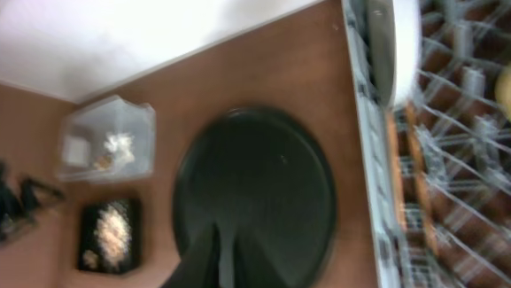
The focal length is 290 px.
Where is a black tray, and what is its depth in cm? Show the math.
Position in the image: (130, 205)
Endpoints: (107, 273), (112, 200)
Size in the image = √((112 - 107)² + (273 - 200)²) = 73 px
Actual size ≈ 18.7 cm
Distance from the camera = focal length × actual size / size in the image = 290 × 18.7 / 73 = 74.3 cm
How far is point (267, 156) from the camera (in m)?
0.52
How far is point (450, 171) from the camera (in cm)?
34.3
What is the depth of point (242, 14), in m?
0.57
